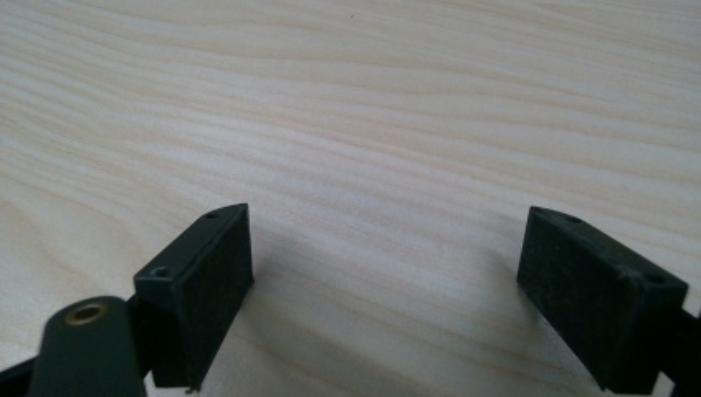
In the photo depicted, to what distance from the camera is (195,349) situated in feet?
0.21

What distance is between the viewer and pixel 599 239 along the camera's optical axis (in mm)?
70

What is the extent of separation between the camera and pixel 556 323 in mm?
75

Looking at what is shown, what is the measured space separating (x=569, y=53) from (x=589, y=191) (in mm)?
67

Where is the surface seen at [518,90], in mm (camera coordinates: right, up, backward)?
(64, 41, -135)

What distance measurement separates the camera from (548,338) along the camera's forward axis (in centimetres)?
9.2

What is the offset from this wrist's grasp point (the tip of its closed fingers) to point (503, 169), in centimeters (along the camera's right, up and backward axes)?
(4.1, 1.6, -0.5)

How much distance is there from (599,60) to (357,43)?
0.10m

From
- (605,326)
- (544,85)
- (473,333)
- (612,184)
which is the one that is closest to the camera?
(605,326)

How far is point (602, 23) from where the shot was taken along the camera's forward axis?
0.15 metres

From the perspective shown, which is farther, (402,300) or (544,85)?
(544,85)

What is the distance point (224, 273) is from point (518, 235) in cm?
8.2

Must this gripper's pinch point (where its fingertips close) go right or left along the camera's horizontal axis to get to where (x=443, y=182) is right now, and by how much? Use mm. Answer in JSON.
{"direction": "right", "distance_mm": 21}

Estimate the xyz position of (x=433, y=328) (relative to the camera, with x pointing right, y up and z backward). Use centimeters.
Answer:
(2.2, -3.4, -9.3)

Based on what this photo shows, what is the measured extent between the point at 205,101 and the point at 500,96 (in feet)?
0.36

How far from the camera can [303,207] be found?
0.362 ft

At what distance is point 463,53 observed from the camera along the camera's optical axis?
0.14 metres

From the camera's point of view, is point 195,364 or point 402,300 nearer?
point 195,364

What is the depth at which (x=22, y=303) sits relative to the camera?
9.6 centimetres

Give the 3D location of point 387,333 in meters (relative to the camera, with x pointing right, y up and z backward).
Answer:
(0.010, -0.035, -0.092)

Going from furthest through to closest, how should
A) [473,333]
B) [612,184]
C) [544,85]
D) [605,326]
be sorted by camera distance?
1. [544,85]
2. [612,184]
3. [473,333]
4. [605,326]

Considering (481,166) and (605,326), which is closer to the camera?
(605,326)

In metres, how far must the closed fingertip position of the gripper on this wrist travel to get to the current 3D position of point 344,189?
0.01

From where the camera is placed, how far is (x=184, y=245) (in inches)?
2.65

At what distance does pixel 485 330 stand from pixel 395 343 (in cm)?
2.4

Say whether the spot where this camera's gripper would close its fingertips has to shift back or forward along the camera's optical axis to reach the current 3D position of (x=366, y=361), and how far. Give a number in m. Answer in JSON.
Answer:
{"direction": "back", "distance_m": 0.023}

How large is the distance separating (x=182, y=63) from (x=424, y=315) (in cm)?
13.0
